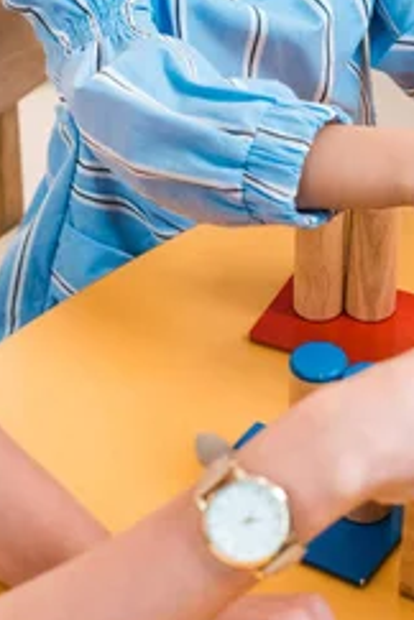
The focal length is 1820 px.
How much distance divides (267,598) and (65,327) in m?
0.33

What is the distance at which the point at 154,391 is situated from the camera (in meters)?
1.24

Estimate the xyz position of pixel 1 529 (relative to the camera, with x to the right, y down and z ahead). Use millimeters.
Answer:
(-121, 129, 1089)

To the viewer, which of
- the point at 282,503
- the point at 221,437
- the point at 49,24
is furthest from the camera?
the point at 49,24

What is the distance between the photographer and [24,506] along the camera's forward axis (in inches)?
42.8

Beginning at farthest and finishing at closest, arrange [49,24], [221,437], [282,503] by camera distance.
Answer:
[49,24] → [221,437] → [282,503]

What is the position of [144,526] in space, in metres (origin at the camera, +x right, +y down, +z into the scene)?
(-0.03, 0.11, 0.96)

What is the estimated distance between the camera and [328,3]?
1529mm

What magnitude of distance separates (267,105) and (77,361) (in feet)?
0.75

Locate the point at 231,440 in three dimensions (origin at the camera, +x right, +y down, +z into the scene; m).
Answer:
(0.02, 0.08, 1.20)

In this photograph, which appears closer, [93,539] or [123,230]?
[93,539]

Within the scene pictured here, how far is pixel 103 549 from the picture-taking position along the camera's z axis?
3.16 feet

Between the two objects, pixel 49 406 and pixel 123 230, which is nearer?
pixel 49 406

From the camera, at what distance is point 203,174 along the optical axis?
130cm

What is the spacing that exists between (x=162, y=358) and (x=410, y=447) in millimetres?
339

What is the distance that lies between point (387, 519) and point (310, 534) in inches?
7.4

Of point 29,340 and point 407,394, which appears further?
point 29,340

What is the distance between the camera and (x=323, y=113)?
1304mm

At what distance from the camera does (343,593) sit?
1.10 meters

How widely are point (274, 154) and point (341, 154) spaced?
0.05 m

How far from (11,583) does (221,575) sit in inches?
7.7

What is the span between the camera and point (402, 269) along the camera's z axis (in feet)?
4.47

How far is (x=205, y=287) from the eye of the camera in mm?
1340
